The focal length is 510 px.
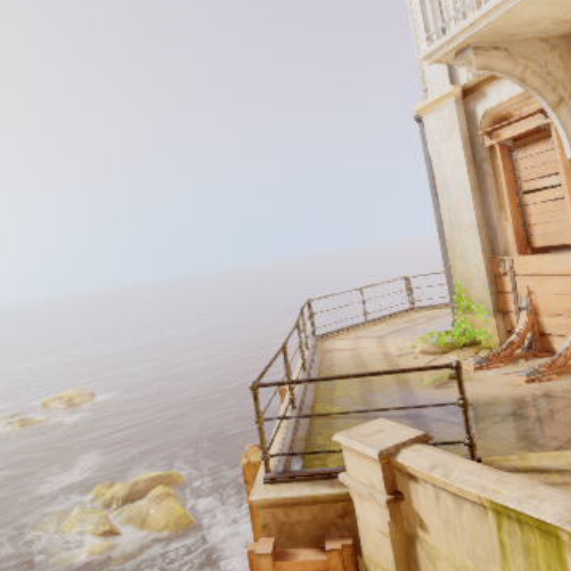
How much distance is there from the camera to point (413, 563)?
431 cm

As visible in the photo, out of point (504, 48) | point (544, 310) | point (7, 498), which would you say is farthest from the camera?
point (7, 498)

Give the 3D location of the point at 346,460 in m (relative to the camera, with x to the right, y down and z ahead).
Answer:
(0.51, 1.49, 4.66)

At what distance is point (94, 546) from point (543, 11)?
898 inches

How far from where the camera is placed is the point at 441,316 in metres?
13.9

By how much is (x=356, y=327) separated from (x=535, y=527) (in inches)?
419

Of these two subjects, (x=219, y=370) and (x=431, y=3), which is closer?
(x=431, y=3)

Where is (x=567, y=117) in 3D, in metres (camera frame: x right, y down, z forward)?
(3.80, -2.33, 7.07)

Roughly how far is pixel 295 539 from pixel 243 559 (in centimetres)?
1725

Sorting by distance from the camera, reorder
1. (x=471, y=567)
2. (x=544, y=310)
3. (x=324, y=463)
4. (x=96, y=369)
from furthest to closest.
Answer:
(x=96, y=369) > (x=544, y=310) > (x=324, y=463) > (x=471, y=567)

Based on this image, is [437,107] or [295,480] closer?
[295,480]

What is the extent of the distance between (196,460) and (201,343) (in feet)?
149

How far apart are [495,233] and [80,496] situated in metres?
26.8

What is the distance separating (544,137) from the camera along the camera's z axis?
27.3 feet

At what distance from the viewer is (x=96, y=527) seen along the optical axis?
21.8 meters

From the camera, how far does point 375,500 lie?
14.1 ft

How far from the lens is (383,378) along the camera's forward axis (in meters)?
8.72

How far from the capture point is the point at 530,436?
5.72 meters

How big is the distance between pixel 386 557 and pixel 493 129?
7050 millimetres

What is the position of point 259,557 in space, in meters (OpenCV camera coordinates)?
(-0.27, 2.41, 4.86)

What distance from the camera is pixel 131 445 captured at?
3509cm

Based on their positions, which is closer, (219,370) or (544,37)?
(544,37)

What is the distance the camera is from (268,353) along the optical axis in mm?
60491
